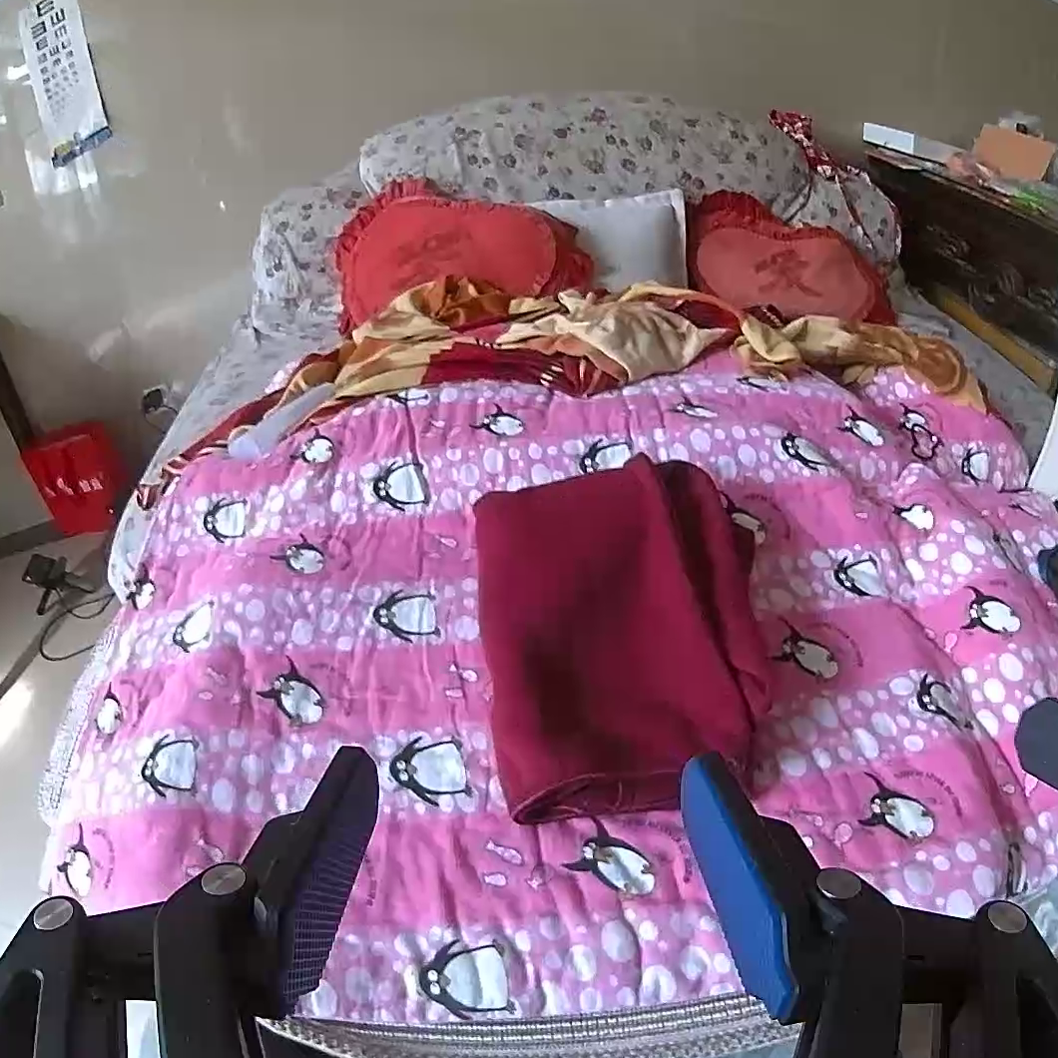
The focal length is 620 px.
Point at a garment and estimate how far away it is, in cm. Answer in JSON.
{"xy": [626, 659], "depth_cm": 39.4}
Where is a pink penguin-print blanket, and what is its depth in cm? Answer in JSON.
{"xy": [304, 600], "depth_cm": 48.2}
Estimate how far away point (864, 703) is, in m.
0.396
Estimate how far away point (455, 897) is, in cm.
33.7
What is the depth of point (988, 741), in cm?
36.7
